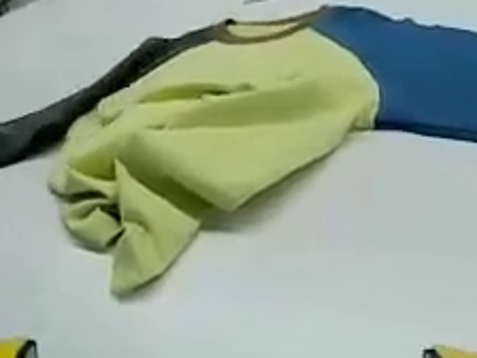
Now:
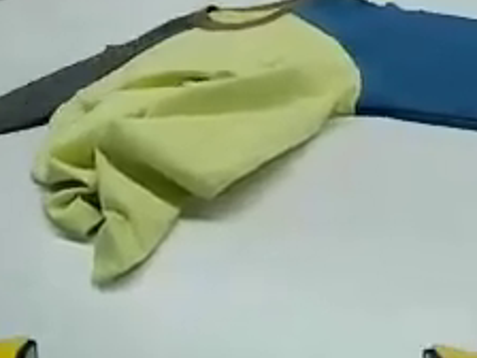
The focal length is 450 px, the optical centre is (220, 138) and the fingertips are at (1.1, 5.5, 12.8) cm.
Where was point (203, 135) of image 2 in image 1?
[224, 147]
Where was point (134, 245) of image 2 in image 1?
[154, 257]
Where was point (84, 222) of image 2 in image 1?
[103, 233]
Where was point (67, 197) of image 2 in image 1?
[85, 208]
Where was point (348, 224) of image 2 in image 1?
[367, 236]
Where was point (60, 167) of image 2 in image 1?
[79, 178]
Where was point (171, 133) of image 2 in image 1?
[192, 145]
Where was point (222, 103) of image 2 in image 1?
[242, 116]
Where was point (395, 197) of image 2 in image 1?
[413, 209]
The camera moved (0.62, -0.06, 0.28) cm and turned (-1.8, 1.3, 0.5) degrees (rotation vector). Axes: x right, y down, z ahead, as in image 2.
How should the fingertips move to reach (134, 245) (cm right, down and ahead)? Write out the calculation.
In image 1: (154, 257)
Lens distortion: too large to triangulate
Depth ≈ 24.7 cm
Right of the camera ≈ -4.9 cm
Down from the camera ≈ 6.1 cm
Offset = (right, down, depth) - fingertips = (-4.9, 6.1, 24.7) - (1.1, 5.5, 12.8) = (-6.0, 0.6, 11.9) cm
If I closed now, would that point be between the fingertips? no
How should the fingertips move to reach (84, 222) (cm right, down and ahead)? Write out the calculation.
In image 1: (103, 233)
Lens distortion: too large to triangulate
Depth ≈ 28.0 cm
Right of the camera ≈ -8.9 cm
Down from the camera ≈ 5.5 cm
Offset = (right, down, depth) - fingertips = (-8.9, 5.5, 28.0) - (1.1, 5.5, 12.8) = (-10.0, 0.0, 15.2) cm
If I closed now, would that point be between the fingertips? no
